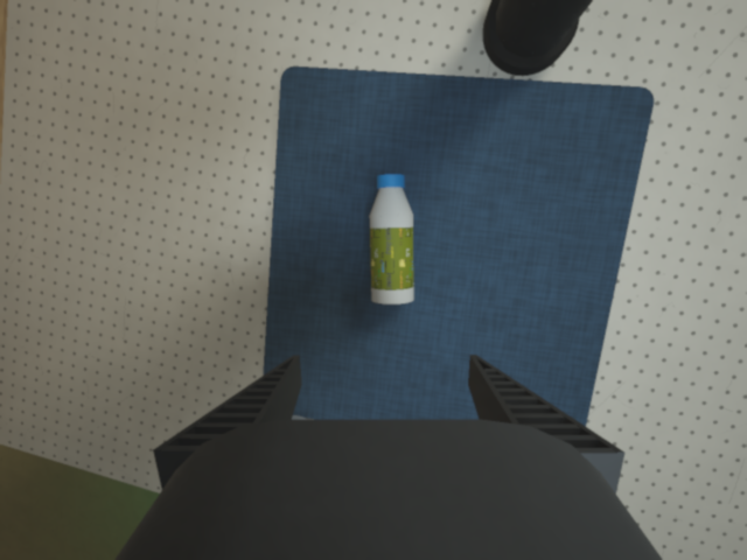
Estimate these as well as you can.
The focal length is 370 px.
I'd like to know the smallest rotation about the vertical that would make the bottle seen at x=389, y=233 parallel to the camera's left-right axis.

Around 89 deg

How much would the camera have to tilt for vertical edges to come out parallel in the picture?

Around 79 deg

